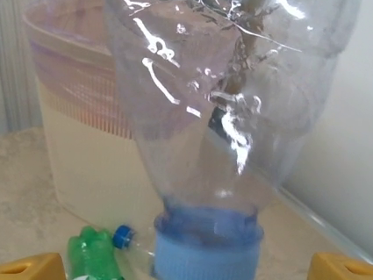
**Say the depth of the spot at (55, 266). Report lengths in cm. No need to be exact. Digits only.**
9

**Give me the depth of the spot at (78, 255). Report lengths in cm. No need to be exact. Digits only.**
44

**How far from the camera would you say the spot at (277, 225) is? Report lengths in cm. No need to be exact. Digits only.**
61

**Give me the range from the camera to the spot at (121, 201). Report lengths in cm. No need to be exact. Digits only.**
49

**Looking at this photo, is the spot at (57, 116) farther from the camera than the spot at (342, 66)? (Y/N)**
N

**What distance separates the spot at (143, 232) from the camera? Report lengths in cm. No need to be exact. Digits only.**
50

